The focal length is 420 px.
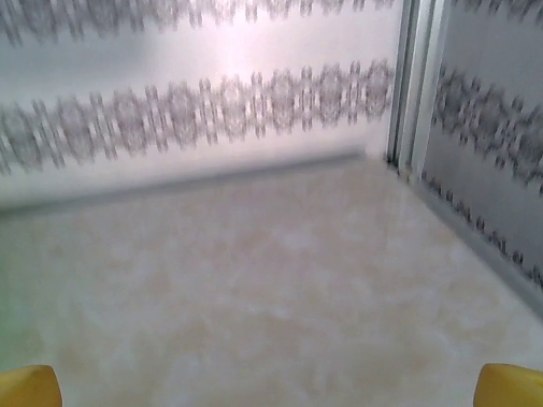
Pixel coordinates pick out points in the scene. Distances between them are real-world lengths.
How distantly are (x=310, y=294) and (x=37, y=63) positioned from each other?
0.36 metres

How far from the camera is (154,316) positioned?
32.4cm

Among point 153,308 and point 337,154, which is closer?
point 153,308

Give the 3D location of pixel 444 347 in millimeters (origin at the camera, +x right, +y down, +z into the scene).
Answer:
(120, 100, 287)

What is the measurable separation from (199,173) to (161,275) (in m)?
0.19

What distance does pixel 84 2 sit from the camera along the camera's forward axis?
0.42m

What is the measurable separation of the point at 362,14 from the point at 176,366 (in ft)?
1.36

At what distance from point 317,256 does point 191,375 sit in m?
0.15

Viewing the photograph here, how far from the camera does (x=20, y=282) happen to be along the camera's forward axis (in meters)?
0.36

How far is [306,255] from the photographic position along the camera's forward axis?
0.38 m

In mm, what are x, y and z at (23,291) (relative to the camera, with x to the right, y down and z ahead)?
(-214, 76, 355)

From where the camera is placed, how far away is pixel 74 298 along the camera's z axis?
0.35 meters

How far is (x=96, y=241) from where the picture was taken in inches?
16.22

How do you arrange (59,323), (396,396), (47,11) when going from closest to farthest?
(396,396) < (59,323) < (47,11)

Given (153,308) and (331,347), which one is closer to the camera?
(331,347)

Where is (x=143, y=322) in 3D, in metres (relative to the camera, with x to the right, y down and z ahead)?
(-0.098, 0.092, 0.319)

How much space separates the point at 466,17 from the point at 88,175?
1.470ft

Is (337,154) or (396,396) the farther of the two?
(337,154)

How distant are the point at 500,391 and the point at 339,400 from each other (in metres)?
0.19

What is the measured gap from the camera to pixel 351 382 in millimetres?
267

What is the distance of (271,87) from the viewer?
0.50m

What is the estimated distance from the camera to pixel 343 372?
0.27m

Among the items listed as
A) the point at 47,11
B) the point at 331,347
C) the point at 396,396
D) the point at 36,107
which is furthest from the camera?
the point at 36,107
